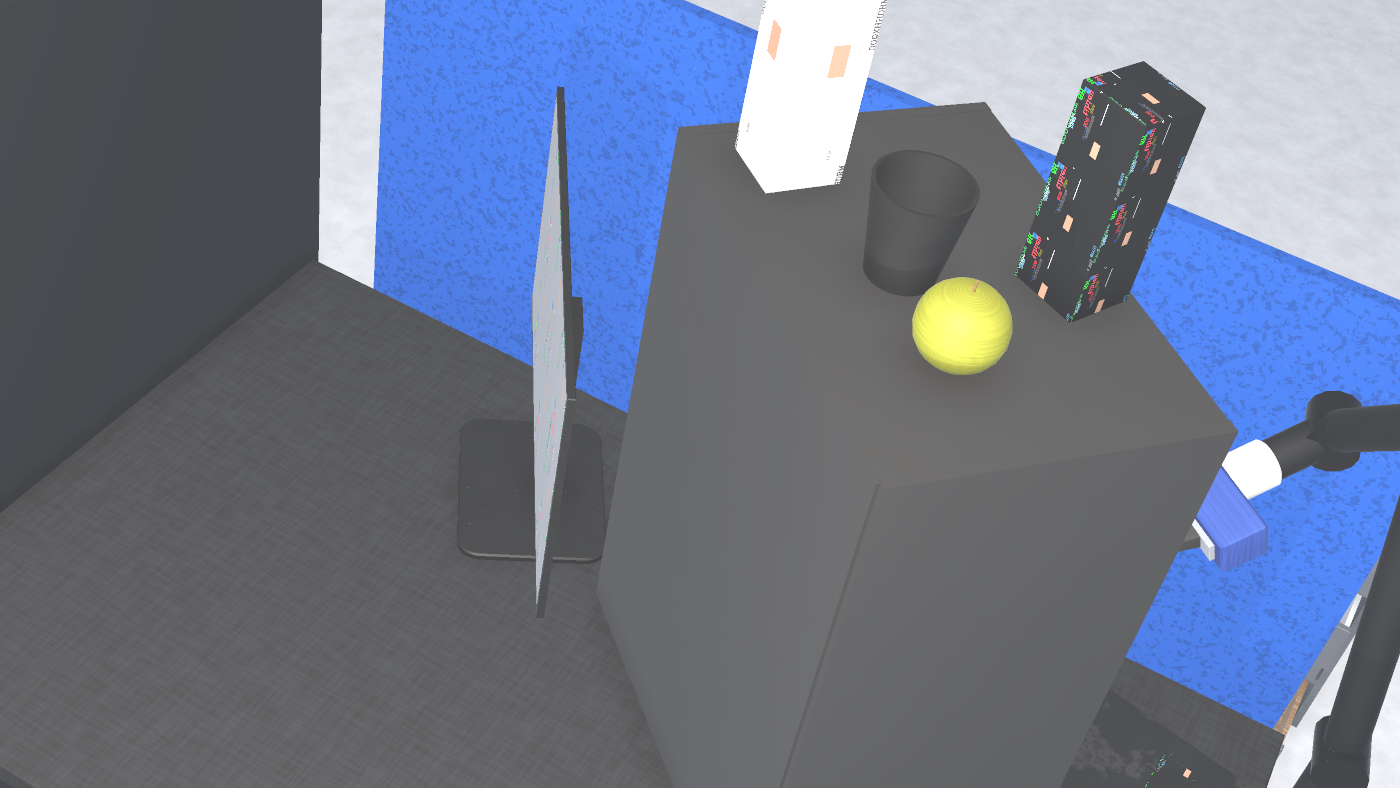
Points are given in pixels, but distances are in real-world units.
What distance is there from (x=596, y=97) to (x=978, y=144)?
682 mm

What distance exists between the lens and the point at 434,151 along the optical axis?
2.377 m

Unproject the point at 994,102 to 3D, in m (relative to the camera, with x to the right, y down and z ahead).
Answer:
(0.727, -0.720, 4.436)

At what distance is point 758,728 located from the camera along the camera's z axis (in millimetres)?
1588

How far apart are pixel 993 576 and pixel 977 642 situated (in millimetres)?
87

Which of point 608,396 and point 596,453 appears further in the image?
point 608,396

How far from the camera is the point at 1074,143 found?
1406 millimetres

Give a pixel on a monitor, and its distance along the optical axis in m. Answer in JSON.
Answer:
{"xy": [509, 443], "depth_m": 2.145}

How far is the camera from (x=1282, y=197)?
4.326 metres

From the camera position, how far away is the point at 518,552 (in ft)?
6.635

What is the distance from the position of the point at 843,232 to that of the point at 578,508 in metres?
0.682

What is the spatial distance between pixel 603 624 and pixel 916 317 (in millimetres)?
727

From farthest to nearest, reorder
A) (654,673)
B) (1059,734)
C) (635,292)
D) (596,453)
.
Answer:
(635,292) → (596,453) → (654,673) → (1059,734)

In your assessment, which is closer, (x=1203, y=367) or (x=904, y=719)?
(x=904, y=719)

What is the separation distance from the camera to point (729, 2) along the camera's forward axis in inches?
180.58

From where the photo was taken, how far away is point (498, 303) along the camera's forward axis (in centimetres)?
248.3

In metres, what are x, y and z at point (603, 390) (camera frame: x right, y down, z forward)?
(-0.133, -0.005, 2.481)

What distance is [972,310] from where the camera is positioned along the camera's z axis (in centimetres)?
135.7
